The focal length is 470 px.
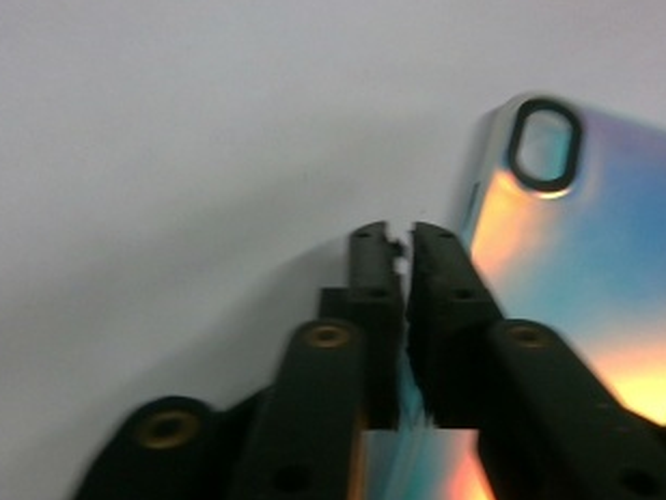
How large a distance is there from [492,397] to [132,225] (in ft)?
0.334

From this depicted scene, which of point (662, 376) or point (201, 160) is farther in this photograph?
point (201, 160)

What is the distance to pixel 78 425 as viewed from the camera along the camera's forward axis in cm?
10.7

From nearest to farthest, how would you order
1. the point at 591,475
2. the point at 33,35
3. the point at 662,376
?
the point at 591,475, the point at 662,376, the point at 33,35

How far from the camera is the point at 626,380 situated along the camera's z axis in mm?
99

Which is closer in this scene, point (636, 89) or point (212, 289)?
point (212, 289)

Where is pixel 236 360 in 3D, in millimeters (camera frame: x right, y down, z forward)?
(-23, 27, 114)

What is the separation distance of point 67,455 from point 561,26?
8.03 inches

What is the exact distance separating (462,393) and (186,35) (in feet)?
0.473

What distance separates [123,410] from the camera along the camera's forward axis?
4.27 inches

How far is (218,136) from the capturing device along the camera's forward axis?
0.465 ft

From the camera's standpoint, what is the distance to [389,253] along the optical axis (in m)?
0.094

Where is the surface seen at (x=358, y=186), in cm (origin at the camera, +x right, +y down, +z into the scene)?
(0.8, -1.9, 13.7)

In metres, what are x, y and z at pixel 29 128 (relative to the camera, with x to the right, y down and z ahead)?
(-0.088, -0.036, 0.140)

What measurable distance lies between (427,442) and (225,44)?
0.137 meters

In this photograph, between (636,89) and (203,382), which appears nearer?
(203,382)

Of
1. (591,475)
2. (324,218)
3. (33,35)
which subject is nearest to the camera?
(591,475)

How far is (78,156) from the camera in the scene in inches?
5.37

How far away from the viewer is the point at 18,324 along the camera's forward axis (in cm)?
11.6

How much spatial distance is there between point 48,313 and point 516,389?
4.30 inches

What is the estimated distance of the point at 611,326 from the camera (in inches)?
4.12

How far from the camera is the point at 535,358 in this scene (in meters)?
0.065

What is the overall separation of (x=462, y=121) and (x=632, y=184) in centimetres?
5.3
